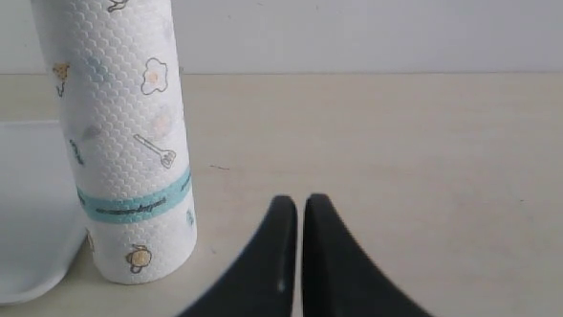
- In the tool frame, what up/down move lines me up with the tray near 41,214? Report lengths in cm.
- You'd move 17.7 centimeters down.
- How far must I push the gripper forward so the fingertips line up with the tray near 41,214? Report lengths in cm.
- About 27.5 centimeters, forward only.
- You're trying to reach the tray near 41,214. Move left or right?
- Left, that's it.
